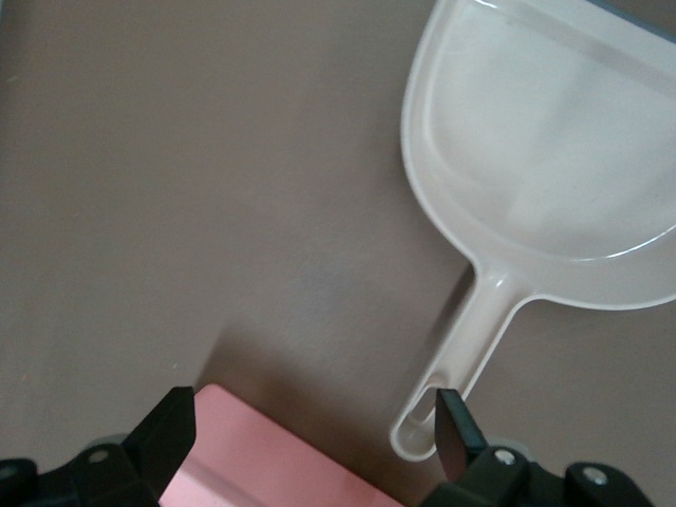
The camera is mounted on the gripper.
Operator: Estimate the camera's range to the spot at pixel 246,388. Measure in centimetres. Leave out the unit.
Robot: 37.9
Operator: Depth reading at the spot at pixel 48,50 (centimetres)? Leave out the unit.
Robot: 33.0
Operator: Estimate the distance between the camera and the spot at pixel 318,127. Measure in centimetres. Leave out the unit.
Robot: 30.3
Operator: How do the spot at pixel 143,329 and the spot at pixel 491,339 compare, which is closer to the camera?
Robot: spot at pixel 491,339
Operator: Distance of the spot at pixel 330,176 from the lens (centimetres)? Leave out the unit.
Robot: 31.1
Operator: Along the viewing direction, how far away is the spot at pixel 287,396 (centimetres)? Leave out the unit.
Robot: 37.3
